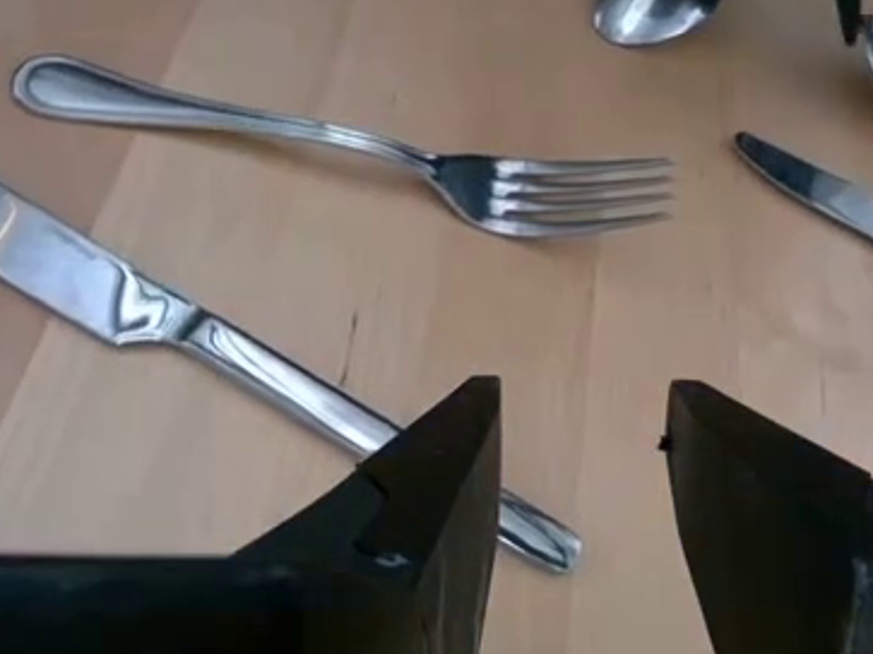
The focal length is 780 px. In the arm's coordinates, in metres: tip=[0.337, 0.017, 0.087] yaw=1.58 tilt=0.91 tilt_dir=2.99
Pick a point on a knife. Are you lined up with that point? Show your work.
Knife: at (174, 311)
Going straight down, the gripper lands at: (457, 557)
Offset right in the image ≈ -0.076 m
Offset up in the image ≈ 0.055 m
Image right, in the arm's axes = (cos(yaw), sin(yaw)) = (cos(1.58), sin(1.58)) = (-0.009, 1.000)
Image up, in the arm's axes = (-sin(yaw), cos(yaw)) = (-1.000, -0.009)
Move = offset right × image right + offset up × image up = -0.076 × (-0.009, 1.000) + 0.055 × (-1.000, -0.009) = (-0.054, -0.076) m
New position = tip + move = (0.337, 0.017) + (-0.054, -0.076) = (0.283, -0.059) m
Length of the move = √((-0.054)² + (-0.076)²) = 0.093 m
Lined up (within 0.02 m)? 0.093 ≥ 0.02, so no
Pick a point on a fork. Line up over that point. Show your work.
Fork: at (340, 145)
Going straight down, the gripper lands at: (457, 557)
Offset right in the image ≈ -0.040 m
Offset up in the image ≈ 0.114 m
Image right, in the arm's axes = (cos(yaw), sin(yaw)) = (cos(1.58), sin(1.58)) = (-0.009, 1.000)
Image up, in the arm's axes = (-sin(yaw), cos(yaw)) = (-1.000, -0.009)
Move = offset right × image right + offset up × image up = -0.040 × (-0.009, 1.000) + 0.114 × (-1.000, -0.009) = (-0.114, -0.041) m
New position = tip + move = (0.337, 0.017) + (-0.114, -0.041) = (0.223, -0.024) m
Length of the move = √((-0.114)² + (-0.041)²) = 0.121 m
Lined up already (within 0.02 m)? 0.121 ≥ 0.02, so no
